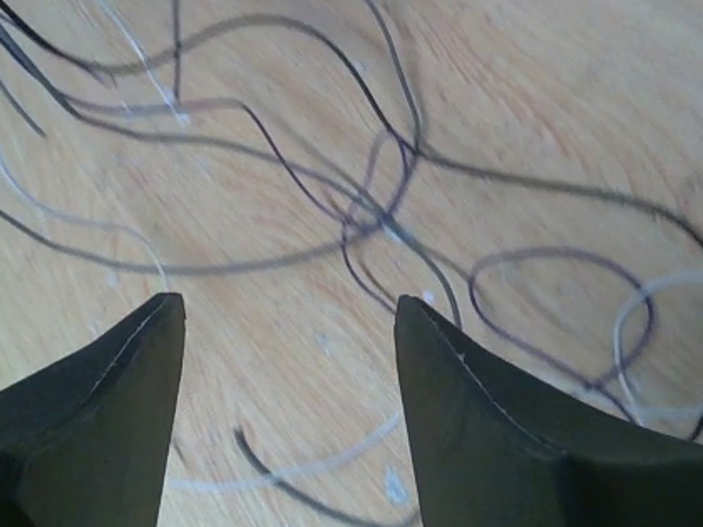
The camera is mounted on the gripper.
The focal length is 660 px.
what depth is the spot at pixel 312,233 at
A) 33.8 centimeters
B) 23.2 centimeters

A)

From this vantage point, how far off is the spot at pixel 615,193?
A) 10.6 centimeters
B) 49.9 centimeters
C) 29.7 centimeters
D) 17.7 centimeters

C)

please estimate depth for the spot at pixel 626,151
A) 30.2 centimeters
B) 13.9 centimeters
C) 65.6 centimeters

A)

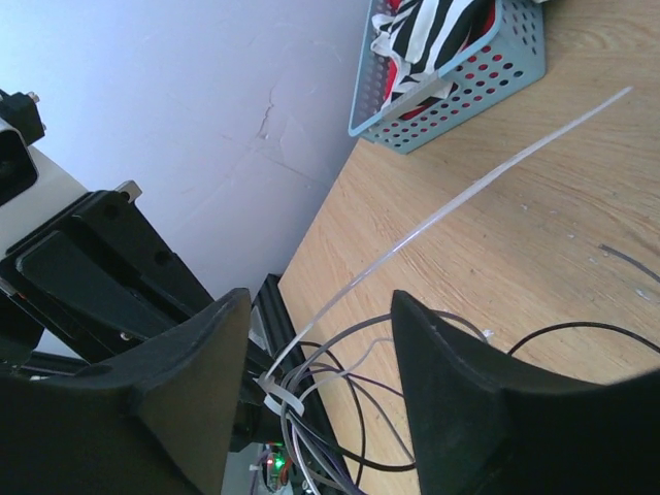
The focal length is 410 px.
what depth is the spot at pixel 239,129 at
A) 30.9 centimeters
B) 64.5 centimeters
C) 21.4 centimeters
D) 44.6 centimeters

B)

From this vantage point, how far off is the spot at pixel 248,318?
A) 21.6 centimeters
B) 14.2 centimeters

B)

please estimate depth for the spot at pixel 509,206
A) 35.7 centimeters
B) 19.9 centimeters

A)

